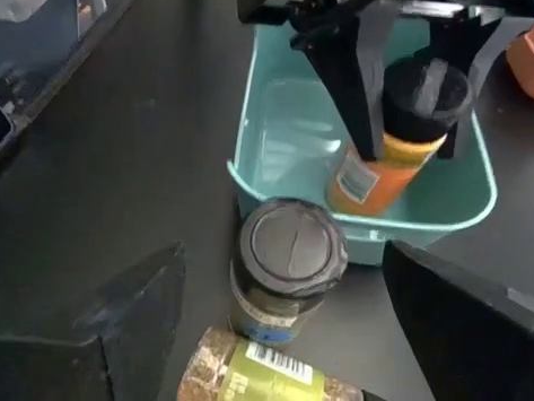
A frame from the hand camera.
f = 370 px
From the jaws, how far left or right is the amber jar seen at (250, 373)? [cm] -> 1.0 left
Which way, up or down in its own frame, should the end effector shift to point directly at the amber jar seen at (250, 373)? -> down
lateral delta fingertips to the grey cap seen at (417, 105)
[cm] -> 7.2 right
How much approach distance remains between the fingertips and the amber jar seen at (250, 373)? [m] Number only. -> 0.036
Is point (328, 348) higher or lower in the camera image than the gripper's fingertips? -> Lower
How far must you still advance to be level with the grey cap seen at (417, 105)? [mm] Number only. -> 89
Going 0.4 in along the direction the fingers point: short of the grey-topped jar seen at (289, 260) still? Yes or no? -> Yes
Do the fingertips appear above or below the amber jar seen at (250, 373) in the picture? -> Above
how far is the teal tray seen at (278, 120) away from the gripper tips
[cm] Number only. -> 22.7
